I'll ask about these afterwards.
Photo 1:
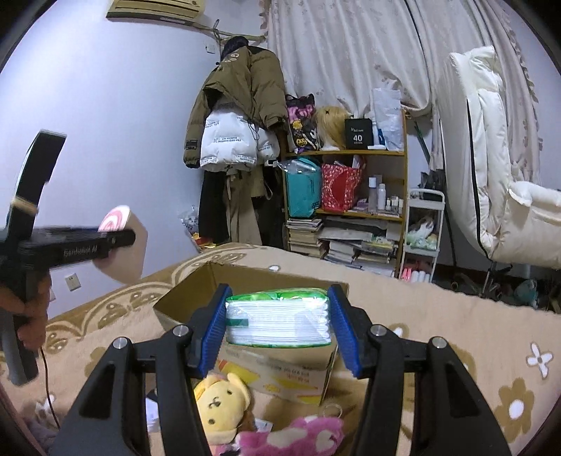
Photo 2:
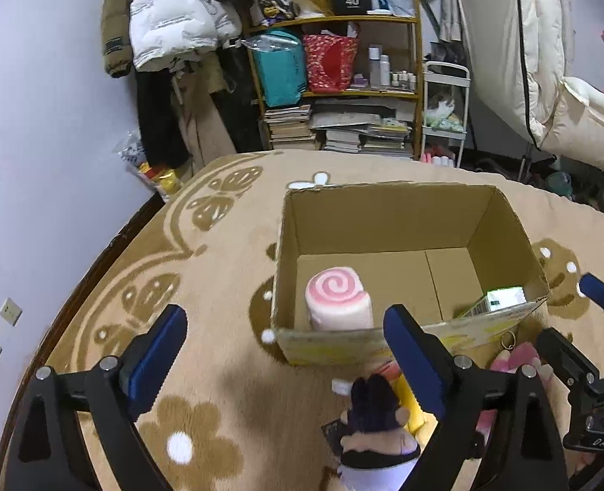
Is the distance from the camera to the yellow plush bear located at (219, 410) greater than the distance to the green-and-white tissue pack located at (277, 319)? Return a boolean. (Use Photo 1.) true
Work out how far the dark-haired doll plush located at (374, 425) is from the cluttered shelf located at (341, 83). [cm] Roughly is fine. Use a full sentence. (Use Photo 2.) The direct distance between the dark-haired doll plush located at (374, 425) and the cluttered shelf located at (341, 83) works out to 107 cm.
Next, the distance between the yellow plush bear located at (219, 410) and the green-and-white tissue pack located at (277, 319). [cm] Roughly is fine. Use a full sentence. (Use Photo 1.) The distance from the yellow plush bear located at (219, 410) to the green-and-white tissue pack located at (277, 319) is 17 cm.
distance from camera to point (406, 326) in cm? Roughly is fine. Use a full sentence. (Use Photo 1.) Along the camera's viewing axis, point (406, 326) is 30 cm out.
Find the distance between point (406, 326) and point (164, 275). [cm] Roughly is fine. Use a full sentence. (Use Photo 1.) The direct distance between point (406, 326) and point (164, 275) works out to 62 cm.
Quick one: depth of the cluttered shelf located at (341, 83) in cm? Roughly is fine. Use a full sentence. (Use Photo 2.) In camera coordinates, the cluttered shelf located at (341, 83) has a depth of 90 cm.
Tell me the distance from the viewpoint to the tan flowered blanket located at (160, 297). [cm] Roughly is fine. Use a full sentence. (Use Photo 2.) As far as I can tell, the tan flowered blanket located at (160, 297) is 32 cm from the camera.
